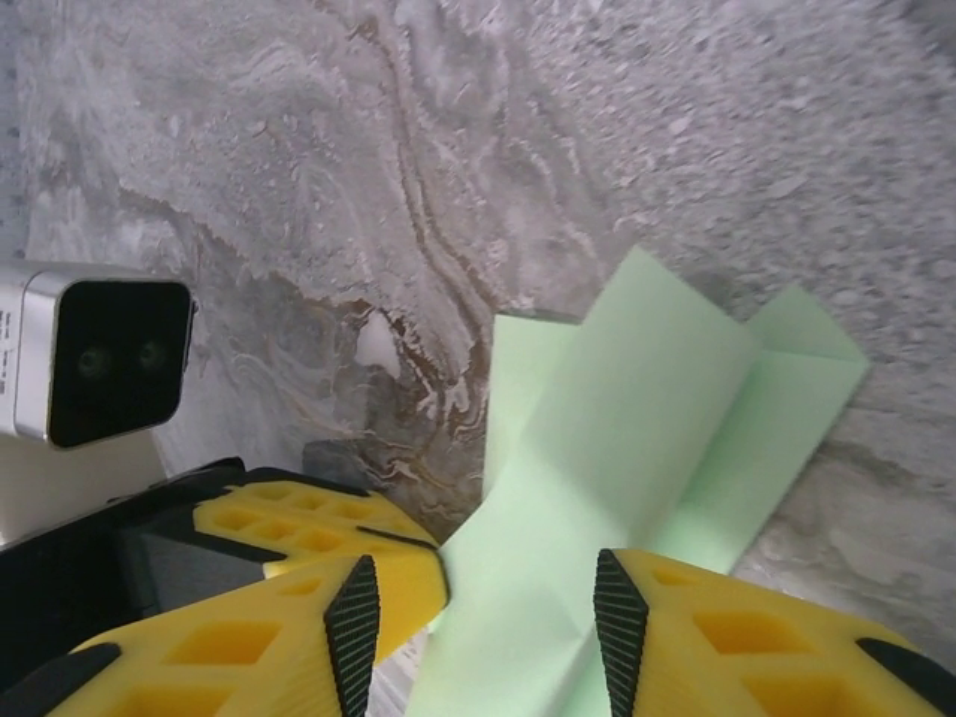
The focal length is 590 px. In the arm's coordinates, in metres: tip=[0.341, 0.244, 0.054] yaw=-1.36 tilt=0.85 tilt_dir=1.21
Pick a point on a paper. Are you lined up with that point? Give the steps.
Paper: at (643, 404)
Spot straight below the gripper: (594, 533)
Error right in the picture: about 0.012 m
Error up in the picture: about 0.026 m
Picture right, in the arm's axes = (cos(yaw), sin(yaw)) = (cos(-1.36), sin(-1.36)) = (0.209, -0.978)
Picture up, in the arm's axes = (-sin(yaw), cos(yaw)) = (0.978, 0.209)
Move = error right * picture right + error up * picture up = 0.012 * (0.209, -0.978) + 0.026 * (0.978, 0.209) = (0.028, -0.006) m
New position = tip + move = (0.341, 0.244) + (0.028, -0.006) = (0.369, 0.238) m
Distance to move = sqrt(0.028^2 + (-0.006)^2) = 0.029 m
Lined up (within 0.02 m)? 0.029 >= 0.02, so no
